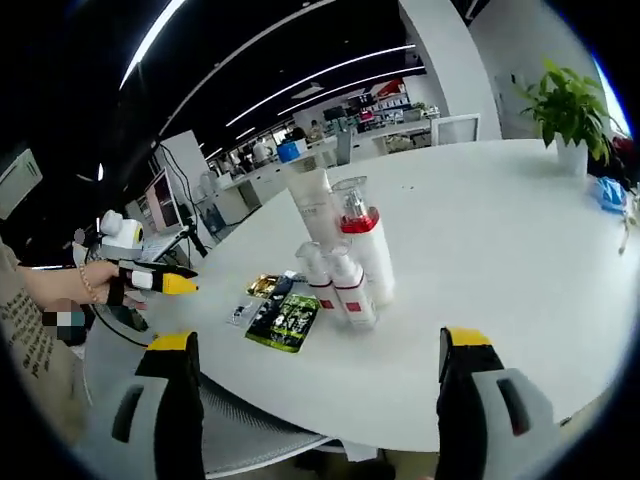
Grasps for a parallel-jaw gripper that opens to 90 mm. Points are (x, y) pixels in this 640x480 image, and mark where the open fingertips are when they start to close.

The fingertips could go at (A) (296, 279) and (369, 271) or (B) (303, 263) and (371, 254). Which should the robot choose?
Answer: A

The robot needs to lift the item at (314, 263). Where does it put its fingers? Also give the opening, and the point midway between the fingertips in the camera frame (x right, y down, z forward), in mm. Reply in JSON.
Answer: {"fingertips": [[298, 273], [370, 267]], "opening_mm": 83, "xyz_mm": [14, 33, 219]}

